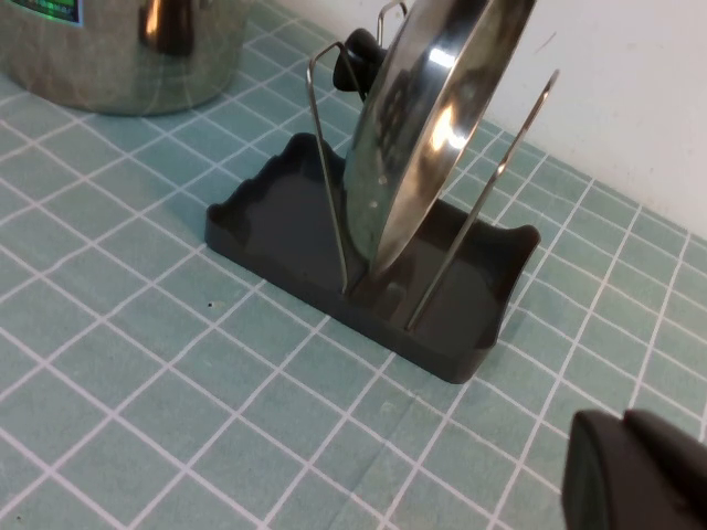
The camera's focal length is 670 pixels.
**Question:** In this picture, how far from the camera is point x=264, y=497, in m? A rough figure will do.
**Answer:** 0.34 metres

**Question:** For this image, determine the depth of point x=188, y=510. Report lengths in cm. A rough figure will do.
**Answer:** 32 centimetres

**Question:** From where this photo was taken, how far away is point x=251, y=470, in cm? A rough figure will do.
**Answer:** 35 centimetres

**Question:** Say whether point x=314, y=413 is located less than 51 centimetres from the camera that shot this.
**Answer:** Yes

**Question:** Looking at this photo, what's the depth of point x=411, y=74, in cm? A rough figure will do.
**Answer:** 30 centimetres

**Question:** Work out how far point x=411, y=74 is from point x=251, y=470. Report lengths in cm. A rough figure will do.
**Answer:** 21 centimetres

